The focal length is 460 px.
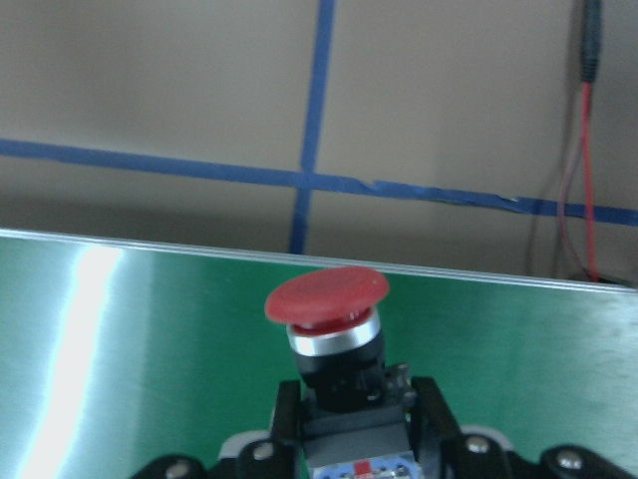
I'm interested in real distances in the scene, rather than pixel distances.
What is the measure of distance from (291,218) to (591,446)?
0.203m

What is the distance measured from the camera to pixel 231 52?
0.277m

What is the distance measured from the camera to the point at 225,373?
0.742 feet

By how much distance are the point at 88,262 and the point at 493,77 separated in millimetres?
250

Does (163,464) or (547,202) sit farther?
(547,202)

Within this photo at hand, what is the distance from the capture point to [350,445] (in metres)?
0.140

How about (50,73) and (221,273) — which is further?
(50,73)

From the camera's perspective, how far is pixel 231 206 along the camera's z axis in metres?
0.287

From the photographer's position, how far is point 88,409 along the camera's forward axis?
8.89 inches

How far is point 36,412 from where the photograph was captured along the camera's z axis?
0.225 meters

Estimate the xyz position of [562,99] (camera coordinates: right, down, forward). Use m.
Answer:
(0.149, -0.086, 0.284)

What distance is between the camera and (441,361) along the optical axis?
228mm

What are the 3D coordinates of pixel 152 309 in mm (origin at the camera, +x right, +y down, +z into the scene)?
(-81, 34, 222)

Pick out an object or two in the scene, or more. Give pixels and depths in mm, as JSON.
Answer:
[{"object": "red button", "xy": [328, 303], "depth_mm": 138}]

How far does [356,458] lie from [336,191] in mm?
176

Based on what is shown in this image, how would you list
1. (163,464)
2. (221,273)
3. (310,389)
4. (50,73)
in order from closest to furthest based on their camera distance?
(163,464) < (310,389) < (221,273) < (50,73)

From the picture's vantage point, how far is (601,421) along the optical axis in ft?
0.763

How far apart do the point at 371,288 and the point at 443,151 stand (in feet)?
0.558
